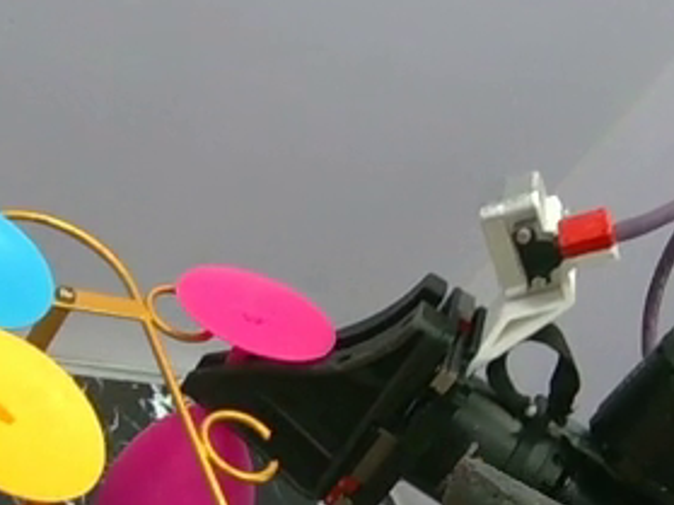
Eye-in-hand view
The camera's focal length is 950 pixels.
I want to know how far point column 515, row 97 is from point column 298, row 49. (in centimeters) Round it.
About 24 cm
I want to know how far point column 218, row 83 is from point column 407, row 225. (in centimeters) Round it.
About 28 cm
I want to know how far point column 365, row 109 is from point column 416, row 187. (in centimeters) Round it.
About 12 cm
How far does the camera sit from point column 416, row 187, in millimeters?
About 940 mm
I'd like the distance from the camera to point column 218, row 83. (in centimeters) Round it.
About 76 cm
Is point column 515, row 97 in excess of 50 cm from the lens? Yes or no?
Yes
